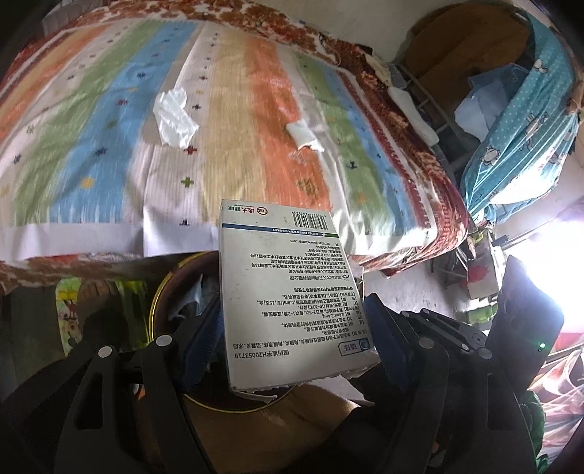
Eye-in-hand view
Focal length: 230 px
Q1. Depth estimate for the box at (288, 292), please. Reply in plain English.
A1. The photo places the box at (288, 292) at a depth of 10.0 centimeters.

Q2. Of the spot at pixel (466, 184) and the spot at pixel (304, 375), is the latter farther from the camera?
A2. nope

Q3. If I'm looking through this camera, how far away is the spot at pixel (160, 209)? Reply in plain English.
A3. The spot at pixel (160, 209) appears at a camera distance of 23.5 centimeters.

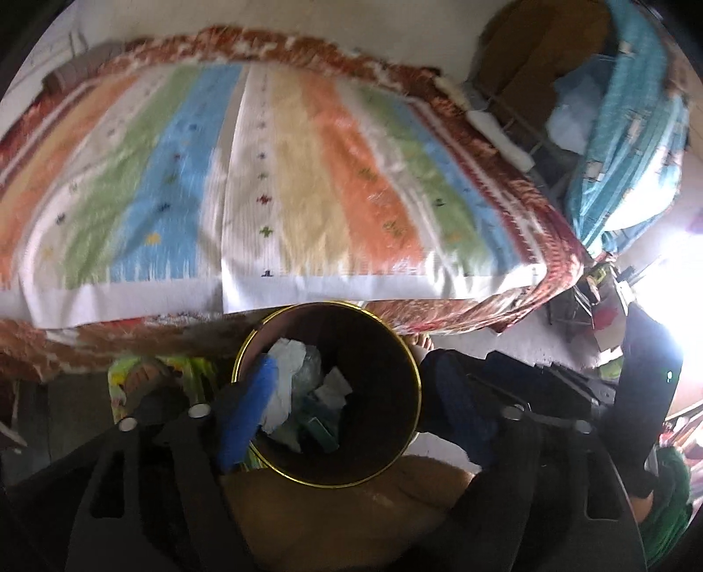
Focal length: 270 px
Q4. Depth estimate for the spot at pixel (335, 96), please. Reply in plain English.
A4. The photo places the spot at pixel (335, 96) at a depth of 64.3 centimeters.

Q5. Of the spot at pixel (284, 167) and the spot at pixel (230, 318), is the latter farther from the camera?
A5. nope

Q6. If I'm looking through this camera, how far away is the spot at pixel (463, 112)? Reply in plain English.
A6. The spot at pixel (463, 112) appears at a camera distance of 100.8 centimeters.

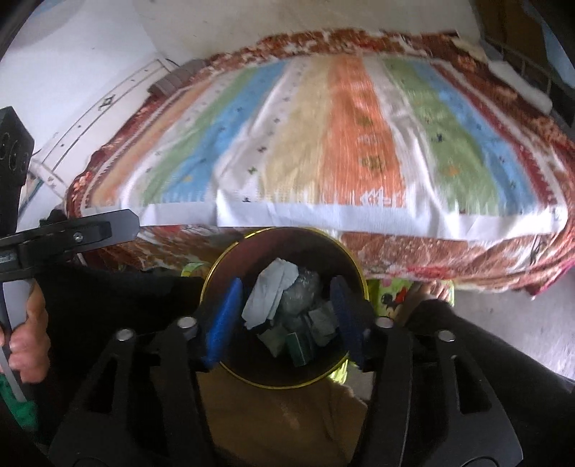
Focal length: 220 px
Q7. Depth estimate for the small green box at (300, 348), please. Reply in plain English.
A7. The photo places the small green box at (300, 348) at a depth of 37.7 centimeters.

Q8. Of the trash bin at (284, 309) and the spot at pixel (364, 161), is the latter farther from the camera?
A8. nope

Q9. If I'm looking through this camera, how far away is the red patterned bedspread at (431, 251)? Reply in plain English.
A9. The red patterned bedspread at (431, 251) appears at a camera distance of 28.8 centimeters.

